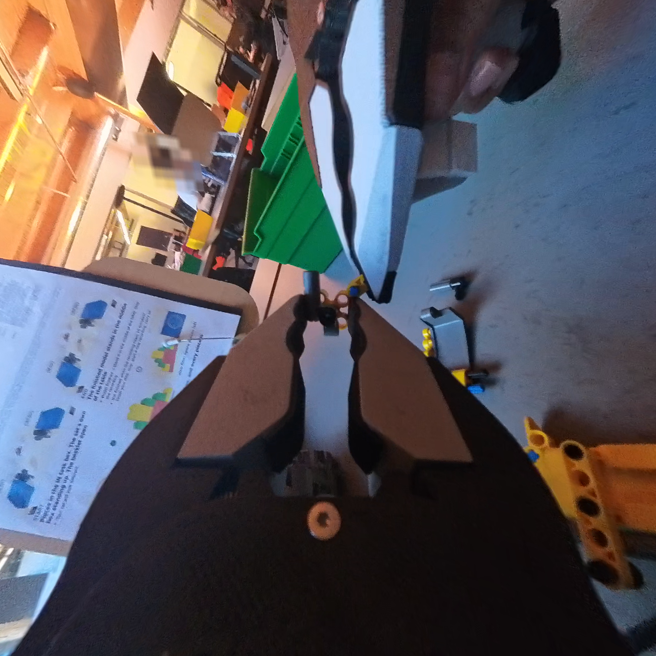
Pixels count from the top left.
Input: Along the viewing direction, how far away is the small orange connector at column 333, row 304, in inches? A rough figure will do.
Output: 5 inches from the camera.
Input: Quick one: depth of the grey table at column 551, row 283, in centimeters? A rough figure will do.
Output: Close to 14 centimeters.
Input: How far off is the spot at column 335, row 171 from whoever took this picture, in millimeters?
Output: I'd estimate 125 millimeters.
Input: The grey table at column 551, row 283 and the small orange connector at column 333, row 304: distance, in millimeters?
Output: Roughly 112 millimeters.
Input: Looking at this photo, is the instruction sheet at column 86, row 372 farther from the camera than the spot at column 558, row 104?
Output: yep
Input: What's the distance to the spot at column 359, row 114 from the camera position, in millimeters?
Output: Maybe 99 millimeters.
